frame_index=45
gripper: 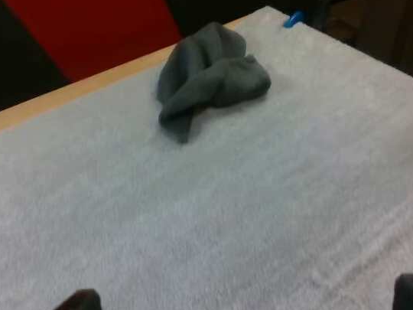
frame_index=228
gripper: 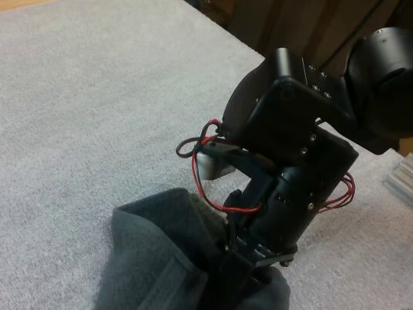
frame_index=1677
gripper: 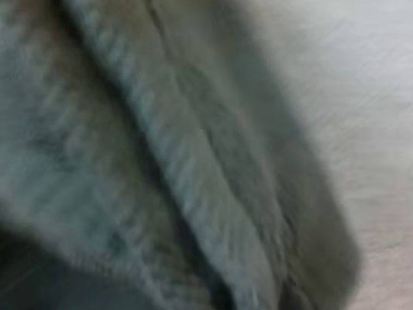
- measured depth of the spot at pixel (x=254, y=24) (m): 0.151
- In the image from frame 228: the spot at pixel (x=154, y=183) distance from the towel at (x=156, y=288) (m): 0.126
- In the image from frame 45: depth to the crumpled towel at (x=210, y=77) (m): 0.595
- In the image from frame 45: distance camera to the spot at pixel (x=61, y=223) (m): 0.481
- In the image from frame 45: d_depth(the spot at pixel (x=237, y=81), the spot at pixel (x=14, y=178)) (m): 0.096
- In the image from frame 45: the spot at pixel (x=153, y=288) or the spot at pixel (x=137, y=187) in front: spot at pixel (x=153, y=288)
